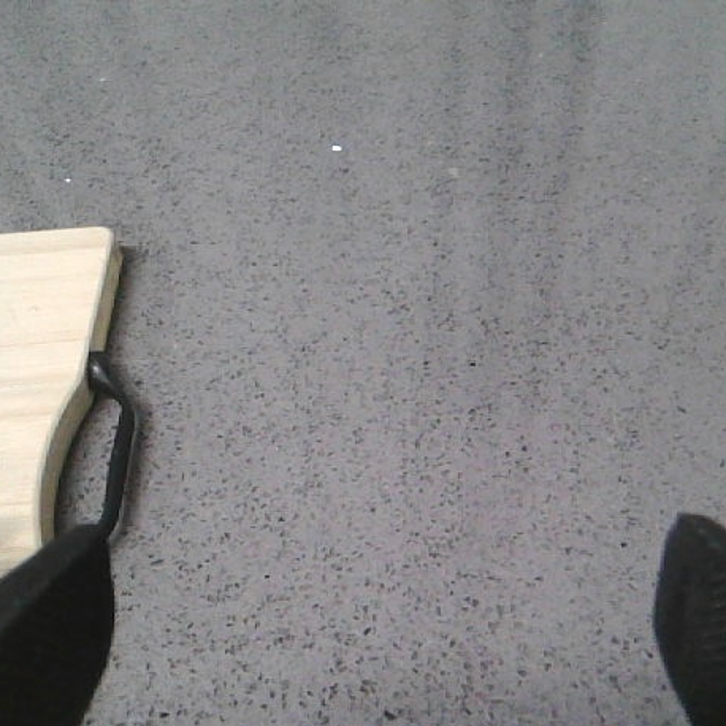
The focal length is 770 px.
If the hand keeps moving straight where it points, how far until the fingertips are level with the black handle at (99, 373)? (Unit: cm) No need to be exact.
21 cm.
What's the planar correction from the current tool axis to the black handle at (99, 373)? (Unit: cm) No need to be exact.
Left 12 cm; down 5 cm.
